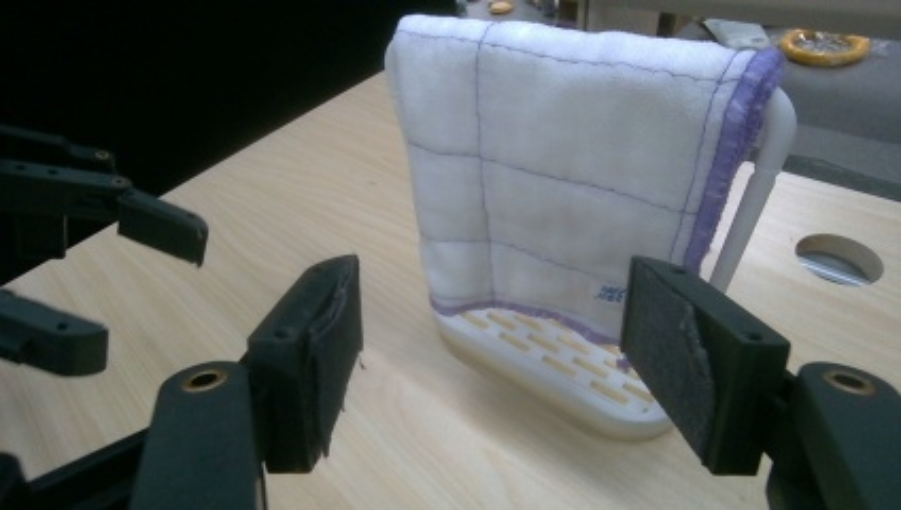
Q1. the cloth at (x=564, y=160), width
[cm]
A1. 13 cm

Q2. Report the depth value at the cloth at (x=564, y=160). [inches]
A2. 7 in

